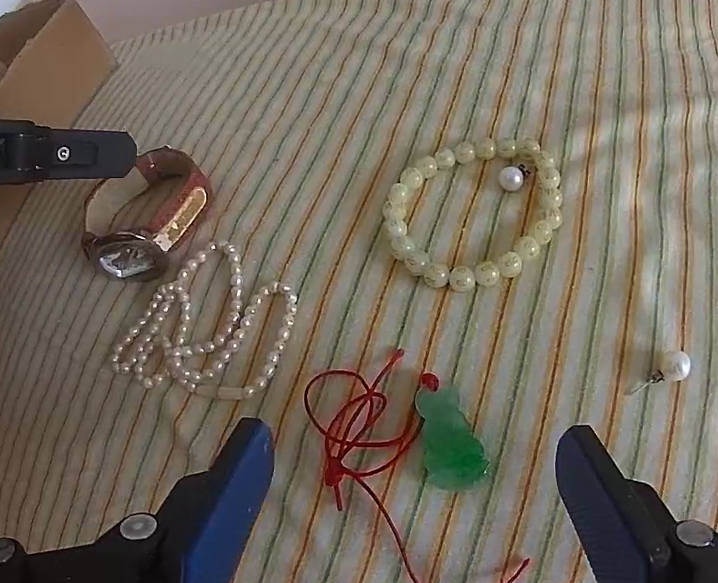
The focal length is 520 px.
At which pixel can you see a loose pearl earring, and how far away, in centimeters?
[671, 367], 12.1 centimeters

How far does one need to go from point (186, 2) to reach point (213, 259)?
242 millimetres

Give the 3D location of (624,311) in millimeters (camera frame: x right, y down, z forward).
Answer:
(77, 6, 136)

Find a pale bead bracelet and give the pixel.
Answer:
(475, 212)

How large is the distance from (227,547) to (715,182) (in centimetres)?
18.0

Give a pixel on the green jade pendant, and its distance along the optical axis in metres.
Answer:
(452, 439), 0.136 metres

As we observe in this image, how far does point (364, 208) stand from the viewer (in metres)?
0.180

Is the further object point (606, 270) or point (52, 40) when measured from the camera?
point (52, 40)

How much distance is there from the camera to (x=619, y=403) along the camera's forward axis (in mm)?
126

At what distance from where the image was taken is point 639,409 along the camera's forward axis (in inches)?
4.88

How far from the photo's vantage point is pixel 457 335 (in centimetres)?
14.9

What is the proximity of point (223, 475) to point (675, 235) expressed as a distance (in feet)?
0.481

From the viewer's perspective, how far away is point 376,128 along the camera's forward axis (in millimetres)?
196

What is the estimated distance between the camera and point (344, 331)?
0.528ft

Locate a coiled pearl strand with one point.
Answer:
[204, 325]

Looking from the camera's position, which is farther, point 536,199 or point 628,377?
point 536,199

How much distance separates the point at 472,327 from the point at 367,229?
0.051 metres

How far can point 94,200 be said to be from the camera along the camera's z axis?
0.206 metres

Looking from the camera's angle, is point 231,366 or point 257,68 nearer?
point 231,366

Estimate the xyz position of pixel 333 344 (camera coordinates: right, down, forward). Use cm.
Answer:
(-0.8, 1.7, 16.0)

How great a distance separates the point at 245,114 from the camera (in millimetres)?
225
